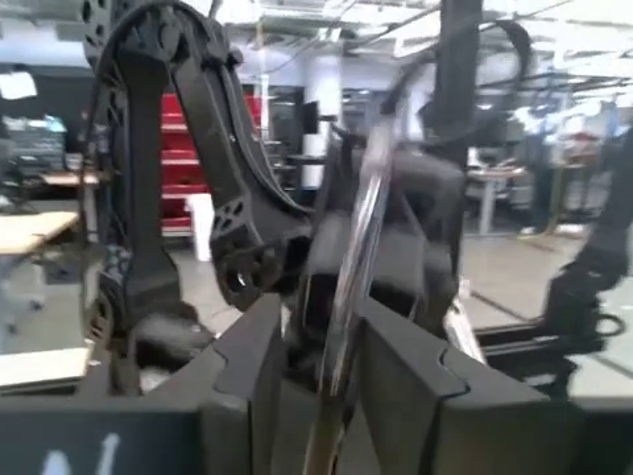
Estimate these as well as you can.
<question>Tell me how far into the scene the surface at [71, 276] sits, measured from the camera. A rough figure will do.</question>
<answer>166 cm.</answer>
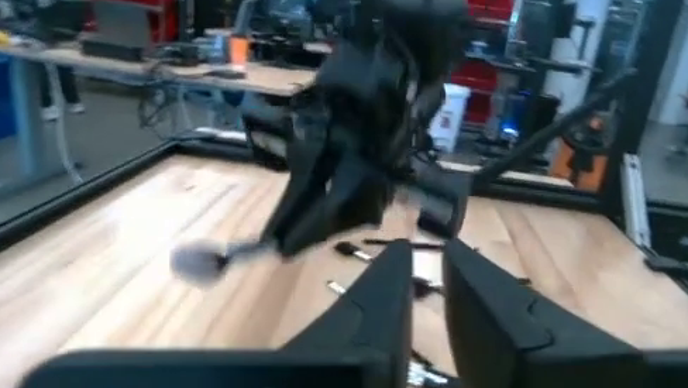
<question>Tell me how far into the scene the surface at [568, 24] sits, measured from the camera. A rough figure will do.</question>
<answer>379 cm.</answer>
